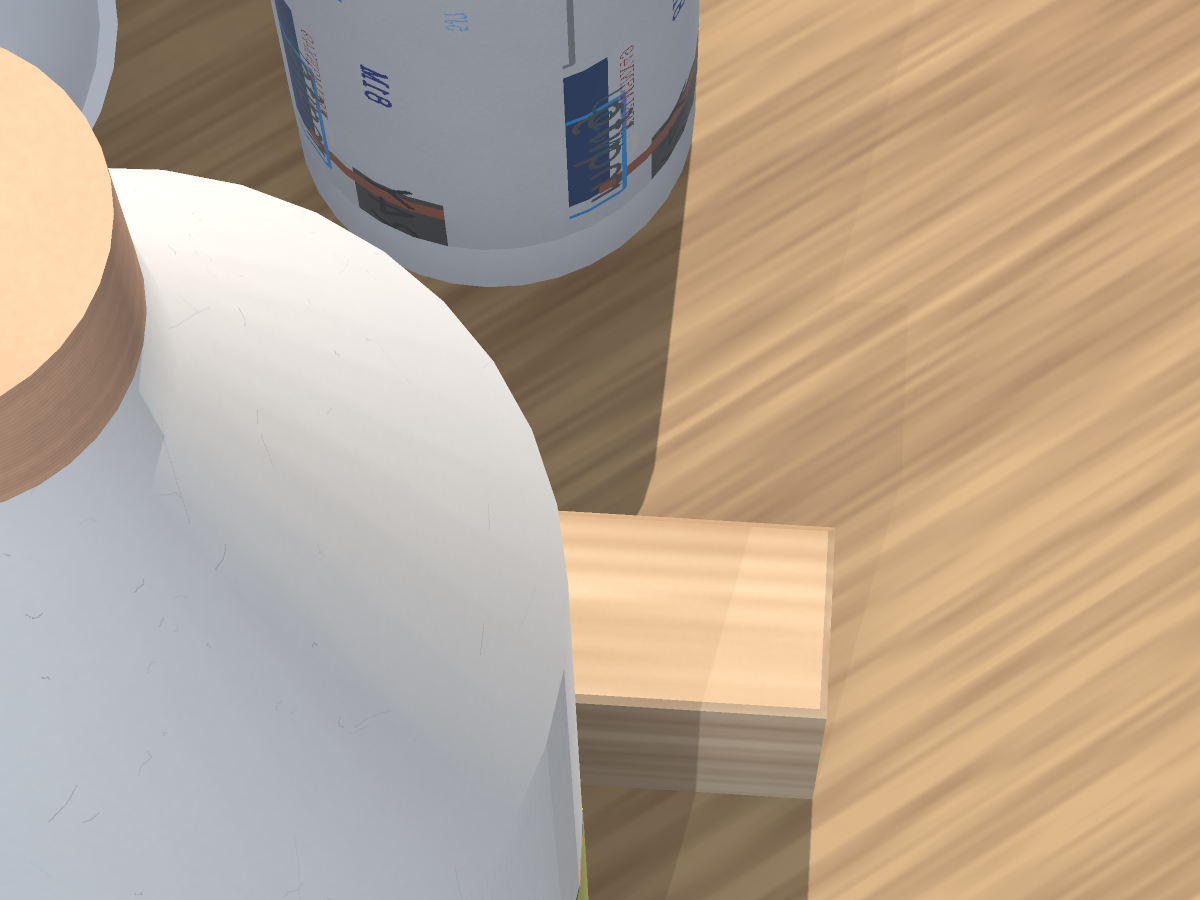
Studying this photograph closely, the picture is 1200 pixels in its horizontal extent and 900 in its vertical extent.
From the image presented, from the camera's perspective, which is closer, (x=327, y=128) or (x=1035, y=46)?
(x=327, y=128)

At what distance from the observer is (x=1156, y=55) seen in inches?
22.70

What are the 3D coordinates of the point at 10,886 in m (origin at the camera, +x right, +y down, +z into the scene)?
(-0.047, 0.035, 0.261)

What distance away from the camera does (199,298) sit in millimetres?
253

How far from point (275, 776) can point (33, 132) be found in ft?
0.207

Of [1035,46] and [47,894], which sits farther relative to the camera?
[1035,46]

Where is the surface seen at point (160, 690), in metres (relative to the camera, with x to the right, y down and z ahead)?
(-0.034, 0.018, 0.252)

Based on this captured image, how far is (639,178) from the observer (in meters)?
0.546

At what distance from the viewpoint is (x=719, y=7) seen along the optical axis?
58.1 centimetres

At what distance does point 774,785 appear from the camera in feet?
1.707

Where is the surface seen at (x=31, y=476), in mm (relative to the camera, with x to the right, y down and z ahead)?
(-40, 2, 230)

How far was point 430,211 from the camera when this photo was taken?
0.537m

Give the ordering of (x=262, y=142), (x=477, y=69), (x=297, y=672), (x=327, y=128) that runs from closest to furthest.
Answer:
(x=297, y=672)
(x=477, y=69)
(x=327, y=128)
(x=262, y=142)

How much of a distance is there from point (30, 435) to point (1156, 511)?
1.136 feet

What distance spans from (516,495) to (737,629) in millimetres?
203

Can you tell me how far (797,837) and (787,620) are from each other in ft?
0.165

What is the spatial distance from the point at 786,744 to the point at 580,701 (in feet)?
0.112

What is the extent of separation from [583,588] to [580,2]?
3.42 inches

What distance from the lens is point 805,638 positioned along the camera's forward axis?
0.489 metres

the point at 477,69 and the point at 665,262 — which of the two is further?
the point at 665,262

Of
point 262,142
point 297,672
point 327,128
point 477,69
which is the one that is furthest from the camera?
point 262,142

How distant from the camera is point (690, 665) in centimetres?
48.8

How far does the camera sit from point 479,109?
0.501 meters
